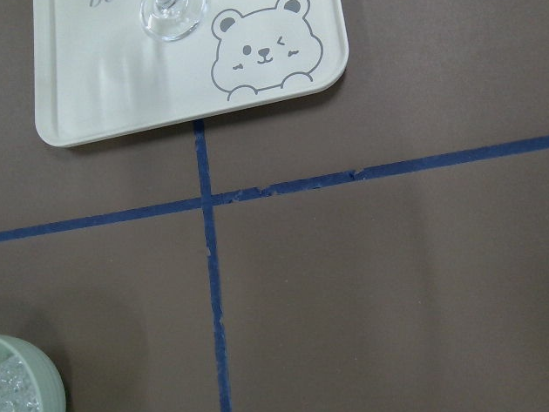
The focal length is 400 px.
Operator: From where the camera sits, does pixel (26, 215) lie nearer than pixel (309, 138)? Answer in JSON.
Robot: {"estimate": false}
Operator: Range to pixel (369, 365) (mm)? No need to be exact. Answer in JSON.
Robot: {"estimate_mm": 312}
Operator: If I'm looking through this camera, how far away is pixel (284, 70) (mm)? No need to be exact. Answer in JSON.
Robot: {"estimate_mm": 357}
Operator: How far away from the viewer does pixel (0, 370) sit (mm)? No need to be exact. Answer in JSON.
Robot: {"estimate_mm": 370}
